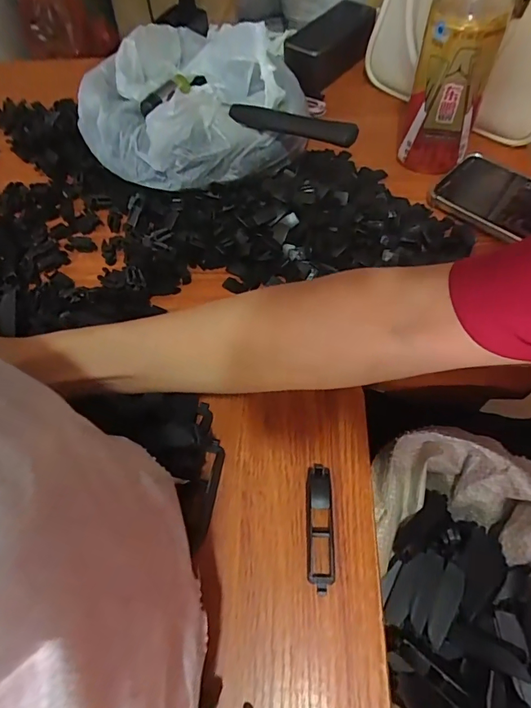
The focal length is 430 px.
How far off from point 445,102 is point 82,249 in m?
0.370

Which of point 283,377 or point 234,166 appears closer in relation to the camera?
point 283,377

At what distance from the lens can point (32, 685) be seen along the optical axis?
9.2 cm

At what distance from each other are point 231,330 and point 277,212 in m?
0.192

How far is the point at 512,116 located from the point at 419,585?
46.1 centimetres

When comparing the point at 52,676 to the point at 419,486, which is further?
the point at 419,486

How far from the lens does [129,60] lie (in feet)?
1.536

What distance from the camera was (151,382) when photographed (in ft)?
0.867

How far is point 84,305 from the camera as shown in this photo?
1.216 feet

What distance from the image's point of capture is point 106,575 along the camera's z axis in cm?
13.9

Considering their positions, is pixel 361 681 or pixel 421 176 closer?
pixel 361 681

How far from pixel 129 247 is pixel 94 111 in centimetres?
15.7

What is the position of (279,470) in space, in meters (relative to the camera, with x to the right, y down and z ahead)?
(0.010, 0.085, 0.317)

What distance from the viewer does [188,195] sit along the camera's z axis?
427 millimetres

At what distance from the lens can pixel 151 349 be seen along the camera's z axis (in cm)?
25.6

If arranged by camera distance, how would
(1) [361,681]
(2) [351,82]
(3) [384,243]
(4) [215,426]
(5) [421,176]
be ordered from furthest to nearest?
(2) [351,82] > (5) [421,176] > (3) [384,243] > (4) [215,426] > (1) [361,681]

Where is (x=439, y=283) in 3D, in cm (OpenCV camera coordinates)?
(9.3, -3.8, 23.0)

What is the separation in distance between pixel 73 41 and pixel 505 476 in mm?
1676

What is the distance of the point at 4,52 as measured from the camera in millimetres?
1268

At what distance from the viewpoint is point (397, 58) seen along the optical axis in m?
0.479

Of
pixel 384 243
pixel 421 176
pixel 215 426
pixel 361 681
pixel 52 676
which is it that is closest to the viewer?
pixel 52 676

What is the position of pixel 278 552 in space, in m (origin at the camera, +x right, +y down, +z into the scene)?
(0.009, 0.132, 0.289)

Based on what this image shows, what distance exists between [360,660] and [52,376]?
0.812ft
